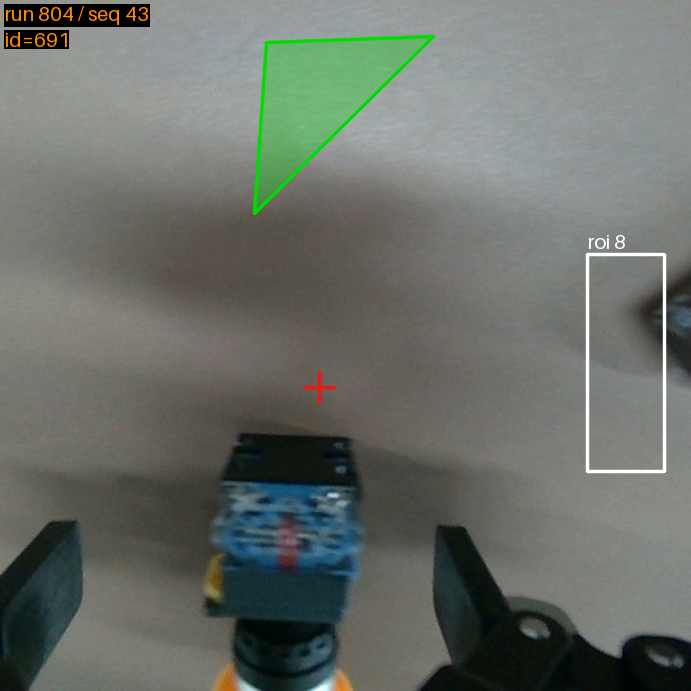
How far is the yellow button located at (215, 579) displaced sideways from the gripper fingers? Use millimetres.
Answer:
Left: 12 millimeters.
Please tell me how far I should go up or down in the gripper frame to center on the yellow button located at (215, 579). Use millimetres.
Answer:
Down: 7 millimeters.
